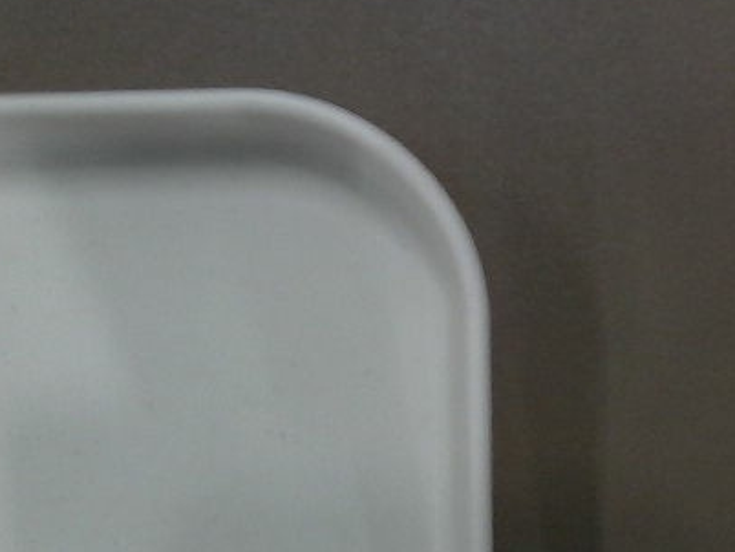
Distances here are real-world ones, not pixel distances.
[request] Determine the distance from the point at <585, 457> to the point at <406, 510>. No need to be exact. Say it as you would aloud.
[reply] Three centimetres.
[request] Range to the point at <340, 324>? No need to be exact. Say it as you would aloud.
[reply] Fourteen centimetres.
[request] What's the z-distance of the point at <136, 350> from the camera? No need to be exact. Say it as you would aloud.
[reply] Fourteen centimetres.
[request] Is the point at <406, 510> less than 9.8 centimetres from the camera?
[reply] Nope.
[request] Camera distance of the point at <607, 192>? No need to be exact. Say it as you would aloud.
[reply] Thirteen centimetres.
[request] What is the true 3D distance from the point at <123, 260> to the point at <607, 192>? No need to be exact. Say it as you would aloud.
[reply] Eight centimetres.
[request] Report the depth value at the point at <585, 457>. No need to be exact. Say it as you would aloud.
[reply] Fourteen centimetres.
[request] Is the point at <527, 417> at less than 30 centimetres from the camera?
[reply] Yep.
